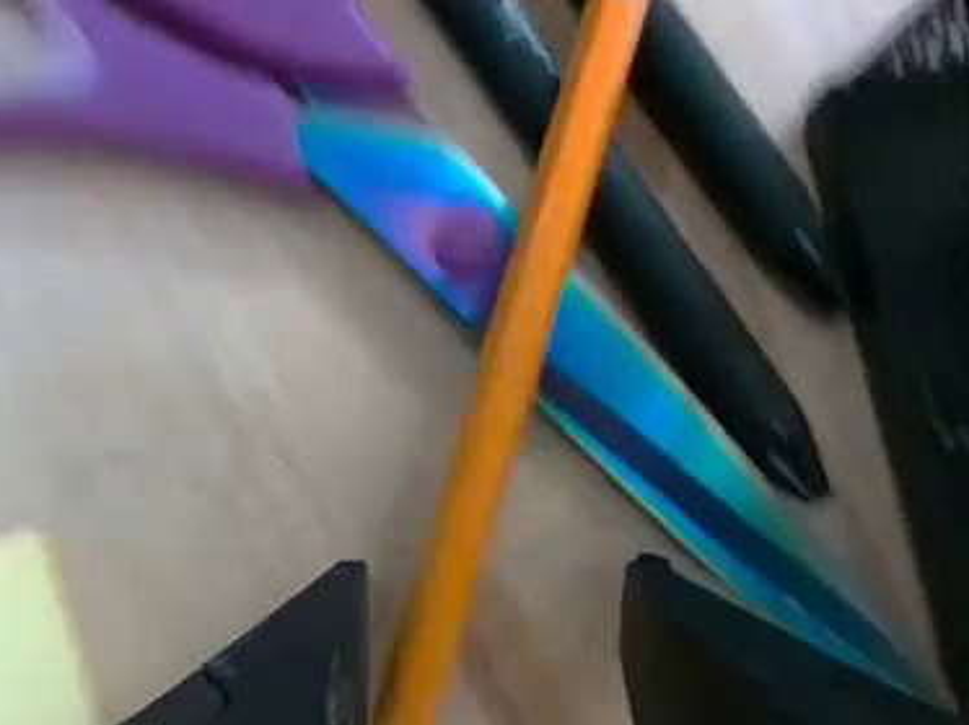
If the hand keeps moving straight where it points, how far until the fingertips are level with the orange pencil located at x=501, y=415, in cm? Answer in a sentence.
In the gripper's forward direction, the gap from the tips to the orange pencil located at x=501, y=415 measures 1.2 centimetres.
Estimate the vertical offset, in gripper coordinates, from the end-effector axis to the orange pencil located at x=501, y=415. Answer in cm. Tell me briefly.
You'd move 2.3 centimetres up.
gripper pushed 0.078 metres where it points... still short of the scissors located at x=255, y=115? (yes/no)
no
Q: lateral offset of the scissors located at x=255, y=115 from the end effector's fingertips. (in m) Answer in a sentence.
The TCP must translate sideways to align with the scissors located at x=255, y=115, by 0.036 metres to the left.
